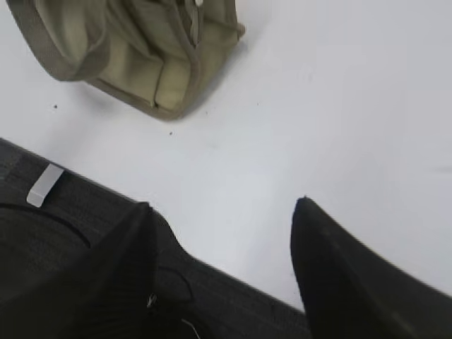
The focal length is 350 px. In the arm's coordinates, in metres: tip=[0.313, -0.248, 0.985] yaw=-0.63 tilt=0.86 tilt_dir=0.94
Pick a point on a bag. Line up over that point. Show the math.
Bag: pixel (134, 56)
Going straight down, the gripper lands at: (219, 309)
Offset right in the image ≈ -0.083 m
Offset up in the image ≈ 0.209 m
Image right, in the arm's axes = (cos(yaw), sin(yaw)) = (cos(-0.63), sin(-0.63)) = (0.808, -0.589)
Image up, in the arm's axes = (-sin(yaw), cos(yaw)) = (0.589, 0.808)
Move = offset right × image right + offset up × image up = -0.083 × (0.808, -0.589) + 0.209 × (0.589, 0.808) = (0.056, 0.218) m
Goal = tip + move = (0.313, -0.248) + (0.056, 0.218) = (0.369, -0.030) m
Distance to move = √(0.056² + 0.218²) = 0.225 m
Already lined up (within 0.02 m)? 0.225 ≥ 0.02, so no
